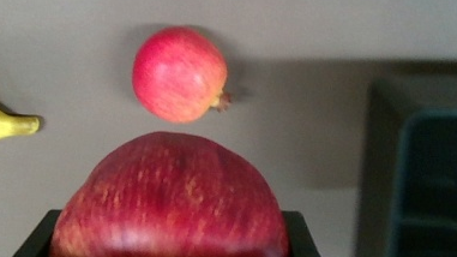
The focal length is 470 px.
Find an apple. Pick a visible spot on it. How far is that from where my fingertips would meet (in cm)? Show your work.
Where the fingertips would meet: pixel (173, 244), depth ≈ 16.4 cm
Apple: pixel (170, 244), depth ≈ 11.4 cm
Forward = object depth - fingertip depth = 11.4 - 16.4 = -5.0 cm
Right of the fingertips ≈ 0.2 cm
Down from the fingertips ≈ -1.9 cm
Total distance = √(forward² + right² + down²) = √((-5.0)² + 0.2² + (-1.9)²) = 5.4 cm
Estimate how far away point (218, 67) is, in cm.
37.2
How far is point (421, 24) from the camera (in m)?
0.414
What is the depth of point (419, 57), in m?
0.421
